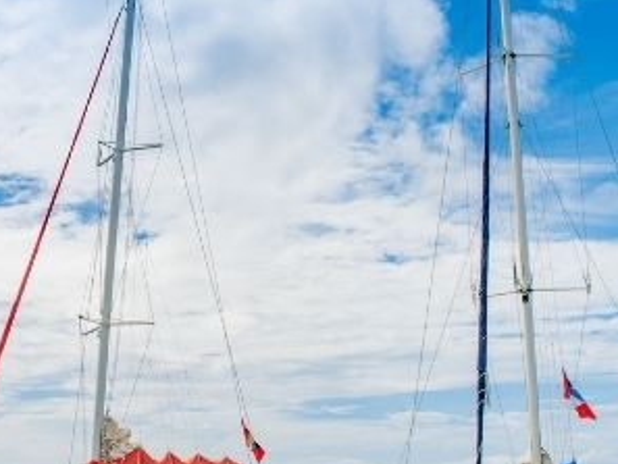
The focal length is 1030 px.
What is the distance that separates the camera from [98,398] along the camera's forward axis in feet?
71.3

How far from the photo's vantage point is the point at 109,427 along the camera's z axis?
2266 centimetres

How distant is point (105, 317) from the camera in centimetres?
2194

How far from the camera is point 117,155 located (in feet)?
77.0

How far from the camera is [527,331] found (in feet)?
57.1

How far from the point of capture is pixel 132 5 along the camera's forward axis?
2518 centimetres

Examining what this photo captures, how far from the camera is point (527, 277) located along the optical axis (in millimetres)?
17718

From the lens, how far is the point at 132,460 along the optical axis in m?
21.2

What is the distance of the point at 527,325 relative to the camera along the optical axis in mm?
17399
